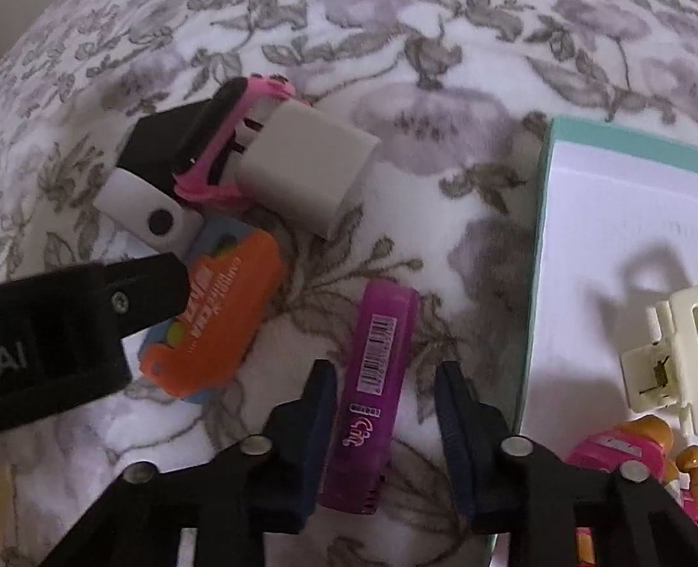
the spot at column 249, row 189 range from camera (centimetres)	14.5
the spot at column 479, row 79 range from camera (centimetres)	16.7
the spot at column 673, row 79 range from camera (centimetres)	14.7
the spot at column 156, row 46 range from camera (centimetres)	24.6
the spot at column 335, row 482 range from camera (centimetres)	11.9
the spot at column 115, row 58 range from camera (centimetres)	25.8
